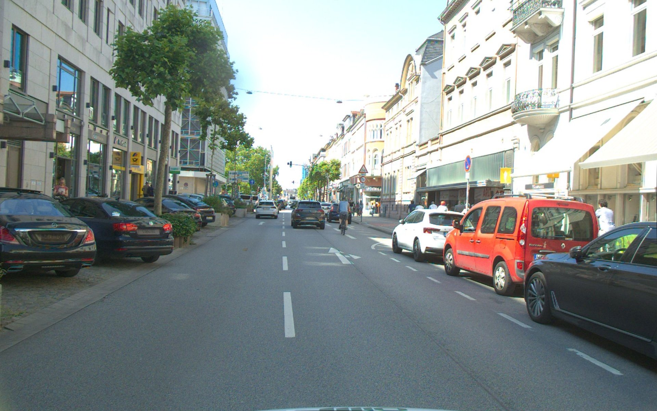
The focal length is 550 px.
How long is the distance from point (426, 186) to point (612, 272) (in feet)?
112

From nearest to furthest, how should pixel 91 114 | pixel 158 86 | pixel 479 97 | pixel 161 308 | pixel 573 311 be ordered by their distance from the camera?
pixel 573 311
pixel 161 308
pixel 158 86
pixel 479 97
pixel 91 114

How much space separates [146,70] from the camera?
55.6 ft

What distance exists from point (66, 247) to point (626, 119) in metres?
17.4

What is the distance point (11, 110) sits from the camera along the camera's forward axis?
19061mm

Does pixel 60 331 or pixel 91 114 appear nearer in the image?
pixel 60 331

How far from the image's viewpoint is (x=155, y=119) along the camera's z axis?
51.1 meters

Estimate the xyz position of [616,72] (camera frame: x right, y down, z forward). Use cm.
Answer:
(985, -429, 1923)

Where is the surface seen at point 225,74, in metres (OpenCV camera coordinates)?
(-3.46, -3.91, 17.70)

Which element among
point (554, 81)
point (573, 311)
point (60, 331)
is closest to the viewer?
point (60, 331)

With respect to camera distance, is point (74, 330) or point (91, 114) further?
point (91, 114)

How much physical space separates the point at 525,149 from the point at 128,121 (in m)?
30.3

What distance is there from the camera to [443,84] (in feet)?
133

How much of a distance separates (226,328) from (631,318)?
4503mm

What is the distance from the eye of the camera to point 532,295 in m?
8.08

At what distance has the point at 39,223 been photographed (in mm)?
9138

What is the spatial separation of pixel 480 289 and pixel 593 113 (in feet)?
41.6

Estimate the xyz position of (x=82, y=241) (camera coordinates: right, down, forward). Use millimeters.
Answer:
(-4326, 647, 9516)

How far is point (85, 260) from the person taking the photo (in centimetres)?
959

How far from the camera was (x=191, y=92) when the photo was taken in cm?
1750

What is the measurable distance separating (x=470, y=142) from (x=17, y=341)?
31.0m

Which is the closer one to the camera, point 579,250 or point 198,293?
point 579,250

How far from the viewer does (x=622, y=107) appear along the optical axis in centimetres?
1835
